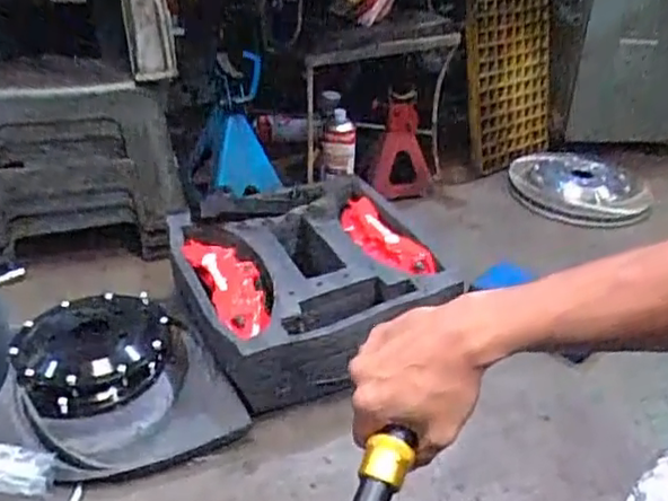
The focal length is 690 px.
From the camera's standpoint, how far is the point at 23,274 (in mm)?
1395

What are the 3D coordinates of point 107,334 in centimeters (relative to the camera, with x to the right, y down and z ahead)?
(-37.8, 14.1, 117.5)

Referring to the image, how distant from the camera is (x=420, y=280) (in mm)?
1155

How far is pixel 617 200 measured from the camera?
1.77 metres

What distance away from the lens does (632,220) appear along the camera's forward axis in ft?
5.67

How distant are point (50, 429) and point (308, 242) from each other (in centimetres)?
53.4

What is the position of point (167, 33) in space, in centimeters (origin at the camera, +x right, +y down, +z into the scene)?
(-31.6, -41.3, 133.2)

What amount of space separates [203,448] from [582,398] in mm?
616

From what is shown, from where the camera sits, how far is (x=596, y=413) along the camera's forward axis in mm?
1124

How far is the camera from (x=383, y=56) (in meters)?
1.57

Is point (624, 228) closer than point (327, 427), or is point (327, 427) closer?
point (327, 427)

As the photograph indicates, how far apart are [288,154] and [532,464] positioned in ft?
3.52

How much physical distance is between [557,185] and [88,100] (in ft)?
3.84

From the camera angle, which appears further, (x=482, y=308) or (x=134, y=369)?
(x=134, y=369)

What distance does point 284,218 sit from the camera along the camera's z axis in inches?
51.96

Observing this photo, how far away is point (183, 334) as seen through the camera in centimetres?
120.9

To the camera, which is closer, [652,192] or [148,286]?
[148,286]

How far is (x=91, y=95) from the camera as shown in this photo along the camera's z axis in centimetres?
125.2

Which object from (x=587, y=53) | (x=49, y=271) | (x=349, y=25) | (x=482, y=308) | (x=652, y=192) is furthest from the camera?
(x=587, y=53)

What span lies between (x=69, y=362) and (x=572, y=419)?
808 millimetres

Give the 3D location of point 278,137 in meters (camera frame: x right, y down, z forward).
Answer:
(-0.145, -0.295, 1.807)

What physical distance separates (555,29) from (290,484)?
5.214ft

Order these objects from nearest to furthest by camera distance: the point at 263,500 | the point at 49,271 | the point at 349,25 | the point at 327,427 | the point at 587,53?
the point at 263,500, the point at 327,427, the point at 49,271, the point at 349,25, the point at 587,53
